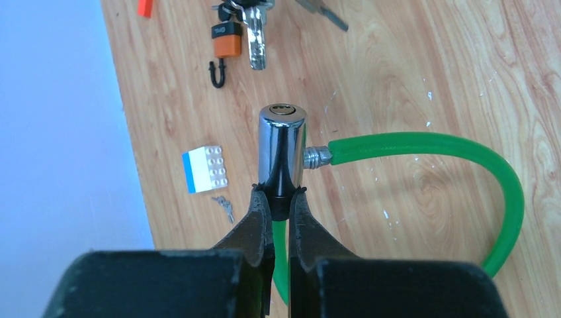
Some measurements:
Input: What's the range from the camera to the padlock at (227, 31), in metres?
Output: approx. 0.383 m
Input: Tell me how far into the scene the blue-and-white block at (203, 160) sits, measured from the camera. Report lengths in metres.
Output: approx. 0.421 m
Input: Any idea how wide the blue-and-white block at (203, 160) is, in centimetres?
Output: approx. 6.3 cm
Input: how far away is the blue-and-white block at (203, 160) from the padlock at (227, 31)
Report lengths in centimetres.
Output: approx. 18.2 cm
